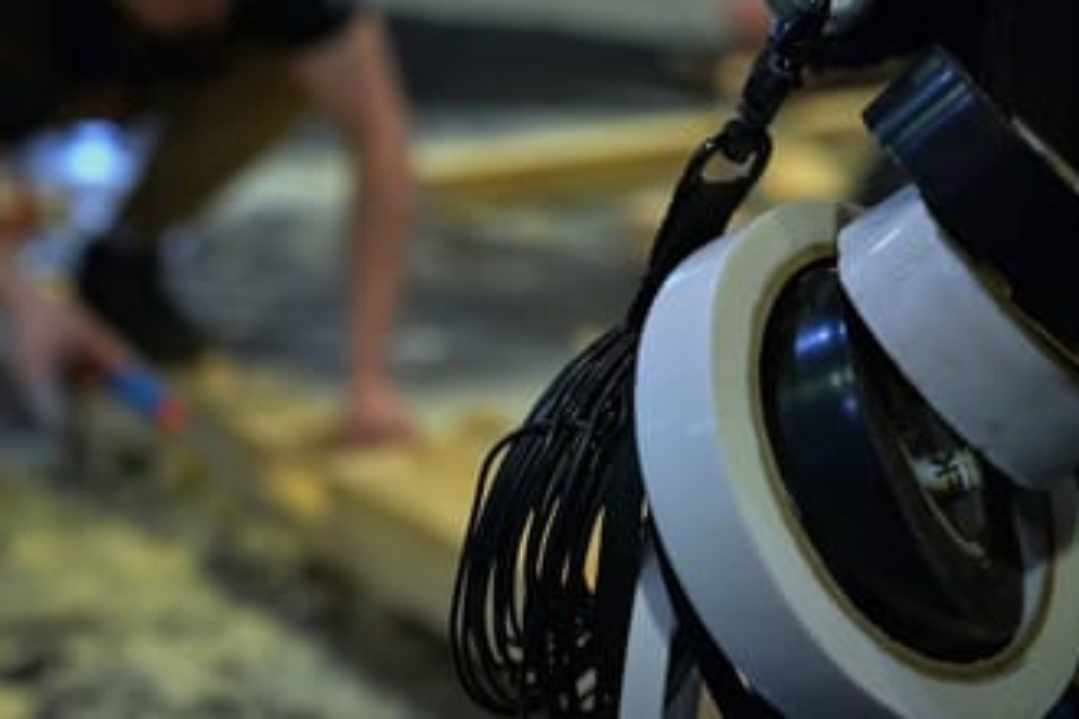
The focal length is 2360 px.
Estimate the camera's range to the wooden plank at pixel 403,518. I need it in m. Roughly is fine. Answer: The z-distance from the camera to the wooden plank at pixel 403,518 is 2.15 m.
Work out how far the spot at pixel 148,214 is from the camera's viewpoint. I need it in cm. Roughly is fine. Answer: The distance from the camera to the spot at pixel 148,214 is 292 cm.
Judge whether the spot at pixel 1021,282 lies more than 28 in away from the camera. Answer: Yes.
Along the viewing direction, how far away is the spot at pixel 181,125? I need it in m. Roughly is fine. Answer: The camera sees the spot at pixel 181,125 at a depth of 2.87 m.
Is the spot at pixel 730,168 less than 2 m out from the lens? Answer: Yes.
